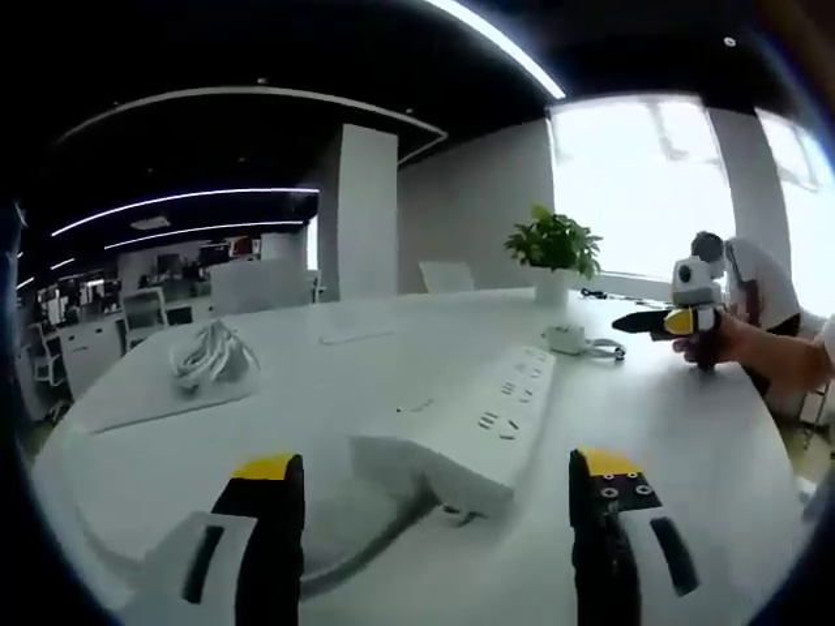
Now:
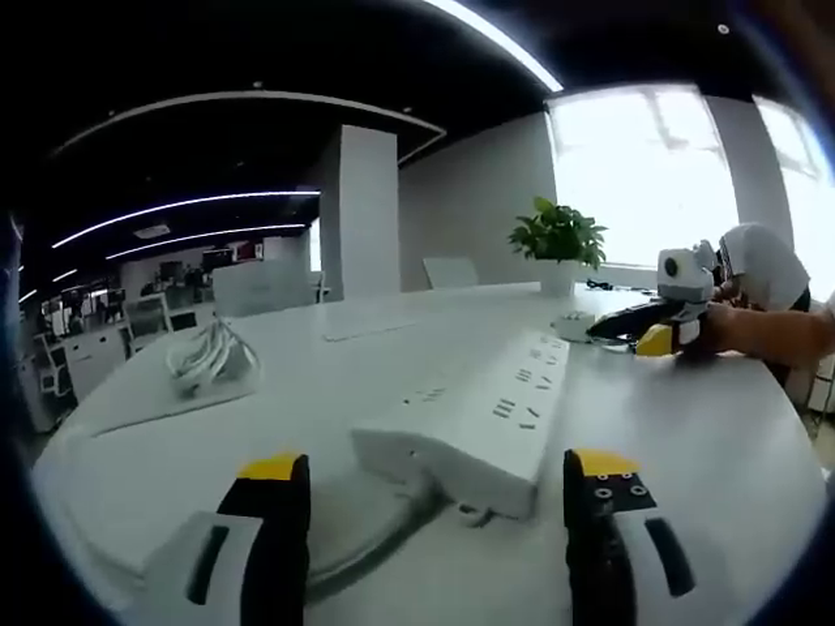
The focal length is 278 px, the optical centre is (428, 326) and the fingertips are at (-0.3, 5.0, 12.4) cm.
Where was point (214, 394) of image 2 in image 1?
[214, 395]
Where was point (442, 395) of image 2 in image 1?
[432, 405]
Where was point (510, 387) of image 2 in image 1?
[494, 400]
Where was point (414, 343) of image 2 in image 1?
[407, 350]
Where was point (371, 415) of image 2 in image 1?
[365, 421]
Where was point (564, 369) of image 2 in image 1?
[548, 382]
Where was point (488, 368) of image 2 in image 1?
[476, 379]
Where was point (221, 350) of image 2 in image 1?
[221, 350]
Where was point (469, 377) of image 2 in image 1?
[456, 388]
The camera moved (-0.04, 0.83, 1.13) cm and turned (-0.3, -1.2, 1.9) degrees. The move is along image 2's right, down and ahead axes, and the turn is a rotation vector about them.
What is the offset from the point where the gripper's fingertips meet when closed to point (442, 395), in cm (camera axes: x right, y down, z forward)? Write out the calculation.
Same point in image 1: (432, 405)
Lens distortion: small
Corrected for the turn = (432, 405) rotated by (0.3, 1.2, -1.9) degrees = (440, 403)
Disparity in y = 403 - 395 = 8 px, too small to triangulate
Depth by eye ≈ 14.6 cm
Right of the camera = (x - centre x) · depth / focal length = (442 - 428) · 14.6 / 278 = 0.7 cm
Down from the camera = (y - centre y) · depth / focal length = (395 - 326) · 14.6 / 278 = 3.6 cm
Offset = (right, down, depth) - fingertips = (0.7, 3.6, 14.6) - (-0.3, 5.0, 12.4) = (1.0, -1.4, 2.2) cm
Between the fingers? no
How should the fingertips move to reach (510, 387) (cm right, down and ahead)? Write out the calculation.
Same point in image 1: (494, 400)
Lens distortion: small
Corrected for the turn = (494, 400) rotated by (0.3, 1.2, -1.9) degrees = (502, 396)
Disparity in y = 396 - 387 = 9 px, too small to triangulate
Depth by eye ≈ 15.3 cm
Right of the camera ≈ 4.8 cm
Down from the camera ≈ 3.6 cm
Offset = (right, down, depth) - fingertips = (4.8, 3.6, 15.3) - (-0.3, 5.0, 12.4) = (5.1, -1.4, 2.9) cm
Between the fingers? no
